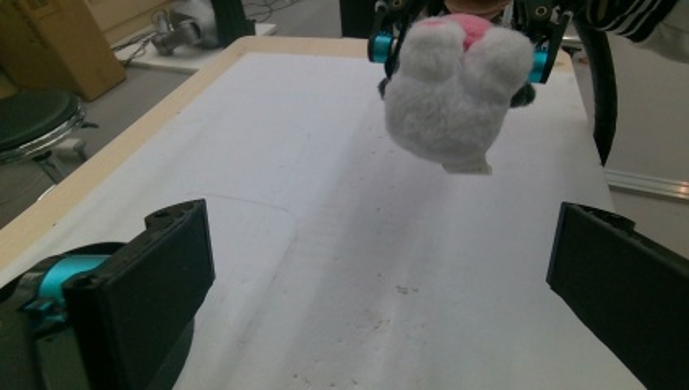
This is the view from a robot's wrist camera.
| lens-to-point at x=385, y=171 distance | 36 cm. |
| measured depth of the toy | 12 cm. |
| shallower of the point at x=106, y=49 and the point at x=350, y=291 | The point at x=350, y=291. |
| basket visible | 0. |
